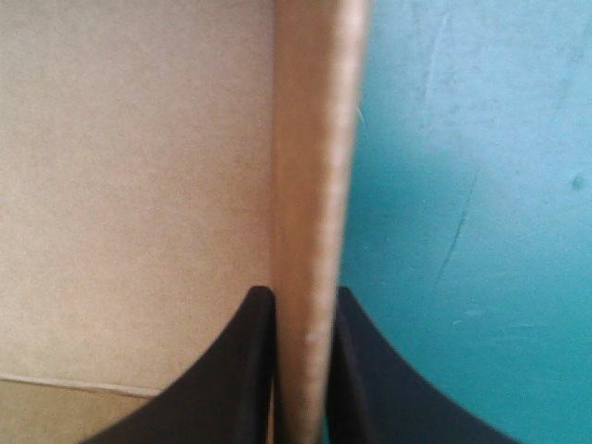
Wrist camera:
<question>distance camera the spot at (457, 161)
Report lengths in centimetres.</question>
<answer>around 15.2 cm</answer>
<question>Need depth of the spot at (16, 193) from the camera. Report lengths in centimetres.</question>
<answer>around 16.7 cm</answer>
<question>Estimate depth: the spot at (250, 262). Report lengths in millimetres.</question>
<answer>around 170 mm</answer>
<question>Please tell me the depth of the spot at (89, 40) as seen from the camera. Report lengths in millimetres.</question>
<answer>around 147 mm</answer>
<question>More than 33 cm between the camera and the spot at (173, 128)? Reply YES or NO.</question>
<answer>NO</answer>
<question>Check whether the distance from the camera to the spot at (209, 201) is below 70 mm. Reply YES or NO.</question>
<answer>NO</answer>
